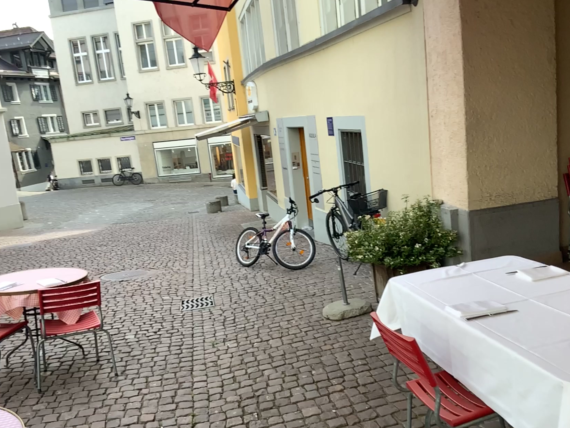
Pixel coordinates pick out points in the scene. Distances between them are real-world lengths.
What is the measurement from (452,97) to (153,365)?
3233 millimetres

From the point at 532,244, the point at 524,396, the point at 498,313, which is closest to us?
the point at 524,396

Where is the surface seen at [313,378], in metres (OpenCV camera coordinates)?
(0.19, 1.11, 3.69)

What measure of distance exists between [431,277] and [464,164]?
2006 millimetres

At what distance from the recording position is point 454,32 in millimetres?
4398

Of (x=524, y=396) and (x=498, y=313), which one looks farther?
(x=498, y=313)

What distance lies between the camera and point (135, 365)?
4.36 metres

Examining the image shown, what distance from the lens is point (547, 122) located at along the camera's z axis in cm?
465

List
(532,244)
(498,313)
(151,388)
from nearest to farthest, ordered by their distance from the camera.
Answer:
(498,313) → (151,388) → (532,244)

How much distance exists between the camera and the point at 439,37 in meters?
4.60

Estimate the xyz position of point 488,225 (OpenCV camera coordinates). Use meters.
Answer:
(1.72, 0.10, 4.64)

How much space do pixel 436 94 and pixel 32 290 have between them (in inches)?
143

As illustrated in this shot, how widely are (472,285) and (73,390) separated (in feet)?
9.49

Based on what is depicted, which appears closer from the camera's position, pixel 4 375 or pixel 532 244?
pixel 4 375

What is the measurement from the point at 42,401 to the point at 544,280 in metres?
3.26

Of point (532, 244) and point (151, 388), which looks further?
point (532, 244)

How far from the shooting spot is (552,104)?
15.2 feet

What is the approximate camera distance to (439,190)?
4.86m

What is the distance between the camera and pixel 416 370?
2.14 m

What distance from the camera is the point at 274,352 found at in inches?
169

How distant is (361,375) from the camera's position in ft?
11.8

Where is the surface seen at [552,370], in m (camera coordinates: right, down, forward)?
(0.80, 0.47, 1.64)

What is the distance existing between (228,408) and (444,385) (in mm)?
1669
